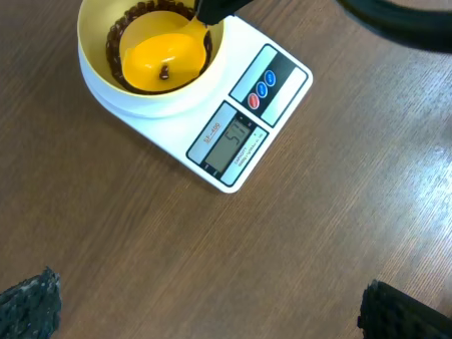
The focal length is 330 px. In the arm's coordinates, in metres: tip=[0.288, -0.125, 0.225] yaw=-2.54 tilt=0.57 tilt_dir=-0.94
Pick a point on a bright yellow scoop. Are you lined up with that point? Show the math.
Bright yellow scoop: pixel (162, 53)
Where the gripper would land: (219, 241)
Gap right in the image ~ -0.041 m
Gap up in the image ~ 0.141 m
Image right, in the arm's axes = (cos(yaw), sin(yaw)) = (cos(-2.54), sin(-2.54)) = (-0.824, -0.566)
Image up, in the arm's axes = (-sin(yaw), cos(yaw)) = (0.566, -0.824)
Move = gap right * image right + gap up * image up = -0.041 * (-0.824, -0.566) + 0.141 * (0.566, -0.824) = (0.114, -0.093) m
New position = tip + move = (0.288, -0.125) + (0.114, -0.093) = (0.402, -0.218) m
Length of the move = sqrt(0.114**2 + (-0.093)**2) = 0.147 m
Lined up (within 0.02 m)? 0.147 >= 0.02, so no
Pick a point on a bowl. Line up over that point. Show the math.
Bowl: pixel (149, 104)
Where the gripper would land: (219, 241)
Gap right in the image ~ -0.062 m
Gap up in the image ~ 0.123 m
Image right, in the arm's axes = (cos(yaw), sin(yaw)) = (cos(-2.54), sin(-2.54)) = (-0.824, -0.566)
Image up, in the arm's axes = (-sin(yaw), cos(yaw)) = (0.566, -0.824)
Move = gap right * image right + gap up * image up = -0.062 * (-0.824, -0.566) + 0.123 * (0.566, -0.824) = (0.121, -0.066) m
New position = tip + move = (0.288, -0.125) + (0.121, -0.066) = (0.409, -0.191) m
Length of the move = sqrt(0.121**2 + (-0.066)**2) = 0.138 m
Lined up before the move (within 0.02 m)? 0.138 >= 0.02, so no
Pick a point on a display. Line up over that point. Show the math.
Display: pixel (230, 143)
Where the gripper would land: (219, 241)
Gap right in the image ~ 0.010 m
Gap up in the image ~ 0.096 m
Image right, in the arm's axes = (cos(yaw), sin(yaw)) = (cos(-2.54), sin(-2.54)) = (-0.824, -0.566)
Image up, in the arm's axes = (-sin(yaw), cos(yaw)) = (0.566, -0.824)
Move = gap right * image right + gap up * image up = 0.010 * (-0.824, -0.566) + 0.096 * (0.566, -0.824) = (0.046, -0.085) m
New position = tip + move = (0.288, -0.125) + (0.046, -0.085) = (0.334, -0.210) m
Length of the move = sqrt(0.046**2 + (-0.085)**2) = 0.097 m
Lined up before the move (within 0.02 m)? 0.097 >= 0.02, so no
